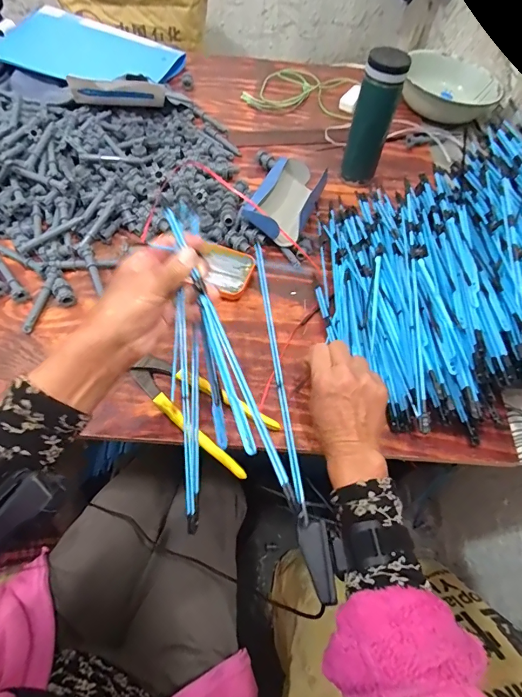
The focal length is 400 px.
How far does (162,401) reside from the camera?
1.474 feet

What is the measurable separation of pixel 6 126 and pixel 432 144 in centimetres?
78.1

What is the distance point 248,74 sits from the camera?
0.91 m

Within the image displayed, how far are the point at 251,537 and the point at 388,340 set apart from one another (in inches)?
33.01

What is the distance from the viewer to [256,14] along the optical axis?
171.2 cm

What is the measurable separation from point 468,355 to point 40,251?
564 millimetres

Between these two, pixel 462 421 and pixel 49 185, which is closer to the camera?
pixel 462 421

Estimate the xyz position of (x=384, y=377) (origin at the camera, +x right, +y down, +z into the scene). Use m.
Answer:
(0.151, 0.036, 0.481)

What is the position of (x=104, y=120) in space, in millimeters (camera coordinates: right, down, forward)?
(-271, -395, 695)

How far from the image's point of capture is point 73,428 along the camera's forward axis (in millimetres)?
343

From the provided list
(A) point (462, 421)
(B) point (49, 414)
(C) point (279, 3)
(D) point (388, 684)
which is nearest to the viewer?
(D) point (388, 684)

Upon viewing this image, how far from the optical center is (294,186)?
67.1 centimetres

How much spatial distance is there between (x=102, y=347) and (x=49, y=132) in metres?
0.51

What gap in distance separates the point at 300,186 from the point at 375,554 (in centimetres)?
57.2

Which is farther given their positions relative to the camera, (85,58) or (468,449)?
(85,58)

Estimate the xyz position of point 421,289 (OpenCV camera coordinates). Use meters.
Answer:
(0.197, -0.072, 0.487)

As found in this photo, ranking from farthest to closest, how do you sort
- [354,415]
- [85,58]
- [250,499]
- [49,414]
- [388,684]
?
[250,499] → [85,58] → [354,415] → [49,414] → [388,684]

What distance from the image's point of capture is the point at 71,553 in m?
0.56

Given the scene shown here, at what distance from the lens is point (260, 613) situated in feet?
3.30

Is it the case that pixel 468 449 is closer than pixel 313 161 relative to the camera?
Yes

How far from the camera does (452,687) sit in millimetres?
258

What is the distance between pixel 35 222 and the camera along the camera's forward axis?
586 mm

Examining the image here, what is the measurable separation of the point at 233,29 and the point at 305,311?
5.894 feet
